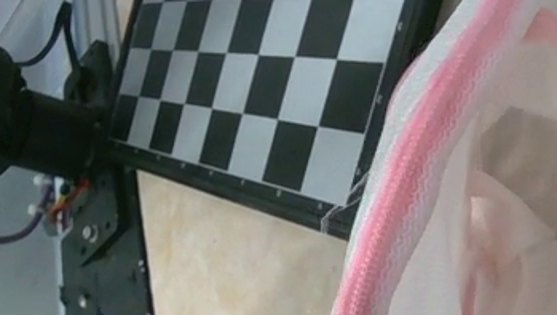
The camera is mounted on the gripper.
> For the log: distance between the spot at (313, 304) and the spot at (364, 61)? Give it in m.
0.127m
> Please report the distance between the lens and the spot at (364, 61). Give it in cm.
34.5cm
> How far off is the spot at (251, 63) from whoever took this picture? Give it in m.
0.424m
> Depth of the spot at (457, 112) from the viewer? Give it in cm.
11.6cm
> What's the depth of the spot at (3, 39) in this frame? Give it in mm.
880mm
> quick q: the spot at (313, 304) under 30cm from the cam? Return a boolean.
False
